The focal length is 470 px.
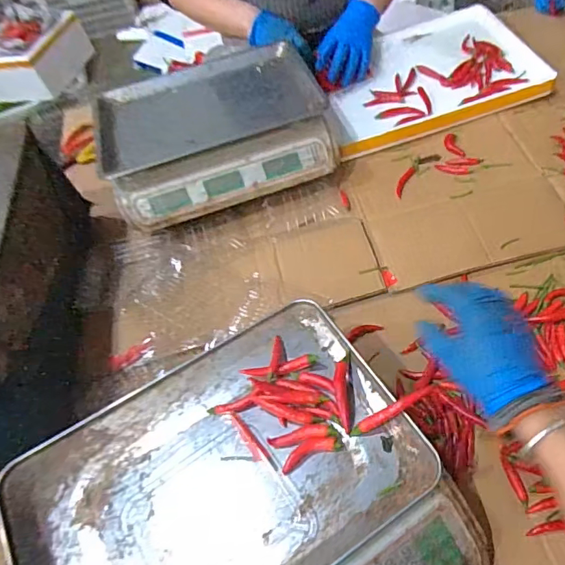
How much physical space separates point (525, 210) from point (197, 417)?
0.524m

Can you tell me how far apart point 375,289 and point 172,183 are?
13.26 inches

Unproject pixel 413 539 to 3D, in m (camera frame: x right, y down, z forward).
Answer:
(0.112, 0.223, 0.373)

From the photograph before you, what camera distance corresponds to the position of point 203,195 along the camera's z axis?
75.1cm

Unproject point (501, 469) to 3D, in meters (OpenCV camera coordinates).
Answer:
(0.231, 0.199, 0.449)

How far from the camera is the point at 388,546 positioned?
1.209 feet

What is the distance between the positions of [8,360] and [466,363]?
0.465 metres

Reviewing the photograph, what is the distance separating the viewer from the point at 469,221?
0.661 meters

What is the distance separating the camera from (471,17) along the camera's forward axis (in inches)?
37.11

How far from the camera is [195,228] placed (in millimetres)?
767

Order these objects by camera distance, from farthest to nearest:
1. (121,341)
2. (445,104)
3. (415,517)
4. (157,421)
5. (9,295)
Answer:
1. (445,104)
2. (121,341)
3. (9,295)
4. (157,421)
5. (415,517)

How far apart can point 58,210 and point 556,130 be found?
76.7 centimetres

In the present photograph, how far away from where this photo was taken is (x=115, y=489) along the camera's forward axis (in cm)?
43.7

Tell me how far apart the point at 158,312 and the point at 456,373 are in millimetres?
417

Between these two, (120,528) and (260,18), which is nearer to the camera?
(120,528)

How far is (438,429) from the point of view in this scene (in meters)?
0.490

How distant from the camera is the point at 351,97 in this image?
890mm

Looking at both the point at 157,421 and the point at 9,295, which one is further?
the point at 9,295

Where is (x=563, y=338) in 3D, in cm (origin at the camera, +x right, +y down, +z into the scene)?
(33.8, 6.7, 51.3)

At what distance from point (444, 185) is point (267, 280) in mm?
317

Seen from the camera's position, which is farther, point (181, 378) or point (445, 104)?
point (445, 104)

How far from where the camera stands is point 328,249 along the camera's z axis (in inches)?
27.11

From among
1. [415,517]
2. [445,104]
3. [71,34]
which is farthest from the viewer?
[71,34]
